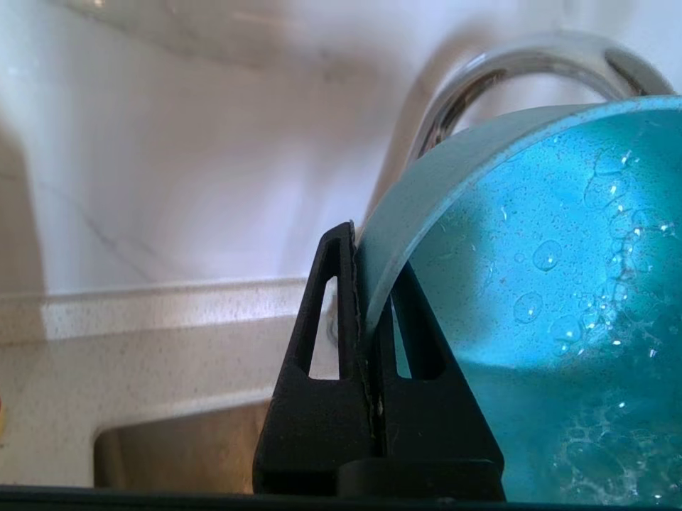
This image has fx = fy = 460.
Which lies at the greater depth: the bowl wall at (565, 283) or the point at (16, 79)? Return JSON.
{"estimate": "point at (16, 79)"}

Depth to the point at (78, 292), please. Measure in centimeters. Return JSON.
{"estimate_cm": 39.8}

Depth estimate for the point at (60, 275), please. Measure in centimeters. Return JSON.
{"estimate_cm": 38.2}

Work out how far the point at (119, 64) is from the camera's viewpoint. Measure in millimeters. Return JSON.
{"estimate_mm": 318}

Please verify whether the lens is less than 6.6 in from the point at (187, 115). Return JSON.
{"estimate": false}

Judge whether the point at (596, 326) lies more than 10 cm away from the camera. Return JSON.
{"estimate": true}

